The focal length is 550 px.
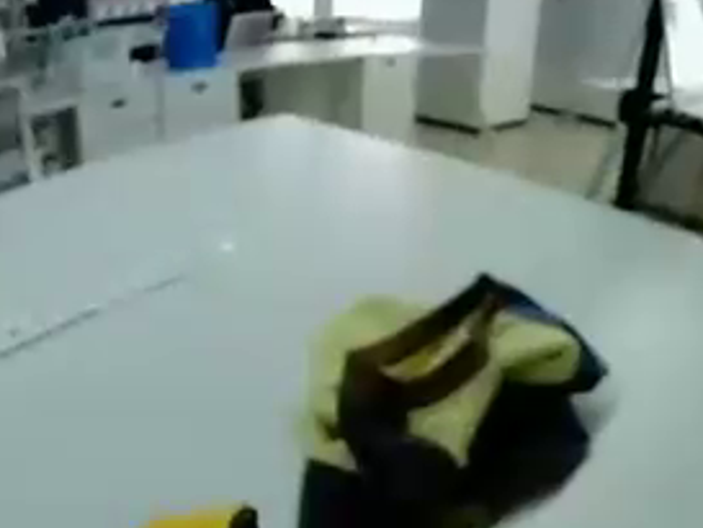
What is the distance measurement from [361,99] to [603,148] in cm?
204.2

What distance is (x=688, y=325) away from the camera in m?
0.412

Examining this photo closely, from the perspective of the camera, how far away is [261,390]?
382 millimetres

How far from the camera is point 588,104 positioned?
4.506m

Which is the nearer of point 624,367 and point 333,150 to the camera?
point 624,367

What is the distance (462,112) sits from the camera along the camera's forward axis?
417.7cm

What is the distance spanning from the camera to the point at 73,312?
19.53 inches

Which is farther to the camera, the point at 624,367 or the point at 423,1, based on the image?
the point at 423,1

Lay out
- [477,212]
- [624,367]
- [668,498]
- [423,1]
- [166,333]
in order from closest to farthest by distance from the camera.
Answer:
[668,498], [624,367], [166,333], [477,212], [423,1]

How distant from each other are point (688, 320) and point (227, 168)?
721mm

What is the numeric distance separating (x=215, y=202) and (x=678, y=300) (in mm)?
588

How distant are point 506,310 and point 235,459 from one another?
19.9cm

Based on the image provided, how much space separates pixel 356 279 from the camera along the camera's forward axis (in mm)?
526

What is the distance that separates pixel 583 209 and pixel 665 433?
429 millimetres

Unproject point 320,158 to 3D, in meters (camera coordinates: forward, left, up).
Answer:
(0.914, 0.057, 0.174)

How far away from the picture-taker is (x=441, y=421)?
0.286 m

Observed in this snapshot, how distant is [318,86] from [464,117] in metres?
1.412

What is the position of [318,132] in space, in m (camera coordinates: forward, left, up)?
(1.093, 0.077, 0.261)

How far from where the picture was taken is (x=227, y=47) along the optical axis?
3802 mm

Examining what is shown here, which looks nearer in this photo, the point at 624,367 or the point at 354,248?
the point at 624,367

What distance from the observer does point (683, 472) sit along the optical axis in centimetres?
27.0

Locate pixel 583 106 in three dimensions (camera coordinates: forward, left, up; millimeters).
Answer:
(4547, -2047, 1477)

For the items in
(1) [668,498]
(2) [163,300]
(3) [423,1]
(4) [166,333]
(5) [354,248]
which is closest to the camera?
(1) [668,498]
